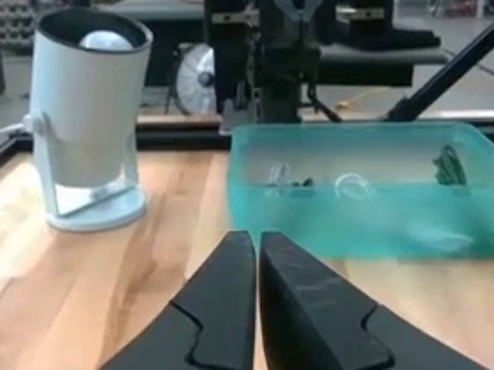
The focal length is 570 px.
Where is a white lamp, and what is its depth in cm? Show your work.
Position in the image: (90, 43)
Edge pixels: (83, 231), (90, 9)
Size in pixels = √((90 − 83)² + (231 − 9)²) = 222 px
True size ≈ 26.5 cm
Distance from the camera = focal length × true size / size in pixels = 570 × 26.5 / 222 = 68.0 cm
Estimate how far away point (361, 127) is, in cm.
74.2
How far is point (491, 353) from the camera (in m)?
0.456
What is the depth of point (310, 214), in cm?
60.5
